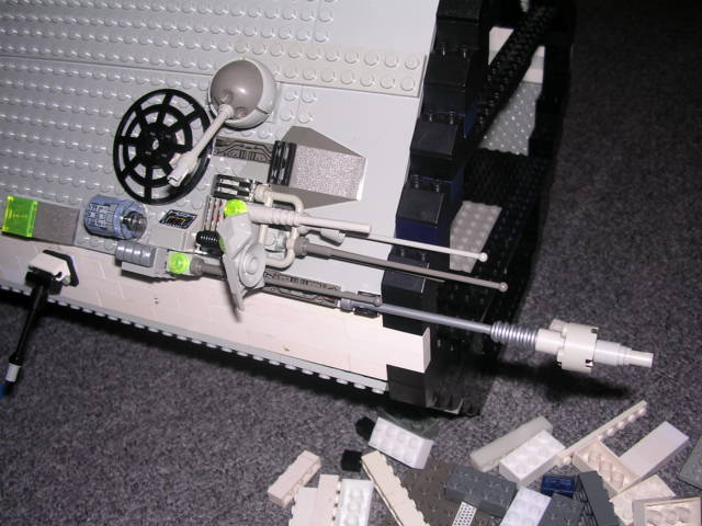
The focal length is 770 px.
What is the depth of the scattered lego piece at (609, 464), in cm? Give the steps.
Opposite edges: (582, 447), (625, 489)
Real size ≈ 3.1 cm
Size in pixels = √((625 - 582)² + (489 - 447)²) = 60 px
Depth = focal length × real size / size in pixels = 770 × 3.1 / 60 = 39.8 cm
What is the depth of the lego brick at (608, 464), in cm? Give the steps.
Opposite edges: (581, 448), (625, 489)
Real size ≈ 3.1 cm
Size in pixels = √((625 - 581)² + (489 - 448)²) = 60 px
Depth = focal length × real size / size in pixels = 770 × 3.1 / 60 = 39.8 cm
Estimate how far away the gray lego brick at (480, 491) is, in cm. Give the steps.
Opposite edges: (448, 478), (511, 502)
Real size ≈ 3.5 cm
Size in pixels = √((511 - 448)² + (502 - 478)²) = 67 px
Depth = focal length × real size / size in pixels = 770 × 3.5 / 67 = 40.2 cm
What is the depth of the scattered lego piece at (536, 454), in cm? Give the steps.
Opposite edges: (506, 478), (558, 440)
Real size ≈ 3.4 cm
Size in pixels = √((558 - 506)² + (478 - 440)²) = 64 px
Depth = focal length × real size / size in pixels = 770 × 3.4 / 64 = 40.9 cm
